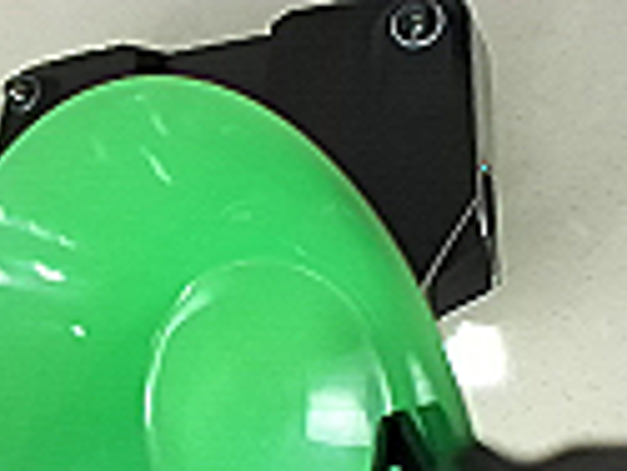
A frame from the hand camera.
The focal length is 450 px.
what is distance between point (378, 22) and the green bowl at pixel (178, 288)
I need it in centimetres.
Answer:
39.4 centimetres.
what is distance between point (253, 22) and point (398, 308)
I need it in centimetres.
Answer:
86.2 centimetres.
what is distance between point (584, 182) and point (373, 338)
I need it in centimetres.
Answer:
63.7 centimetres.
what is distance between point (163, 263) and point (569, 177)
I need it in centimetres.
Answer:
65.2 centimetres.
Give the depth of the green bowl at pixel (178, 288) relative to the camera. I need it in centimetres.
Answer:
20.4 centimetres.
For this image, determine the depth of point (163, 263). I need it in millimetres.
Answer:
210 millimetres.
